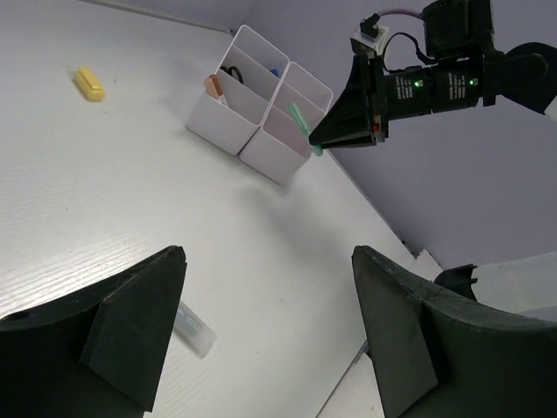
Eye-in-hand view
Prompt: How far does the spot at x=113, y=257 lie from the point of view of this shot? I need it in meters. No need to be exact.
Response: About 0.34 meters.

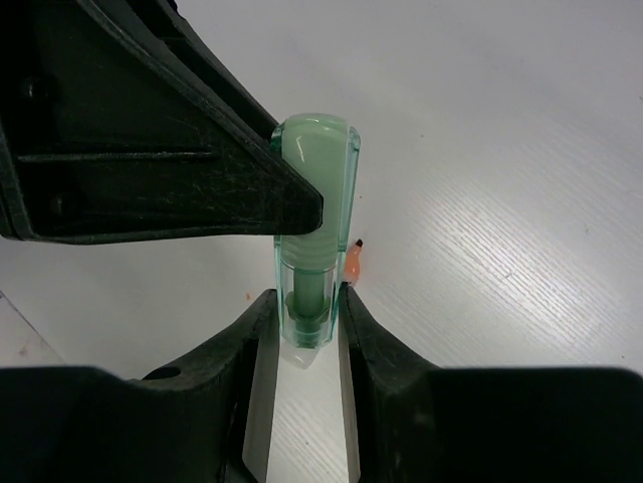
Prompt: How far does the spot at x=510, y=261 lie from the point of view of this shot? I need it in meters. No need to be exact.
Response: About 0.29 meters.

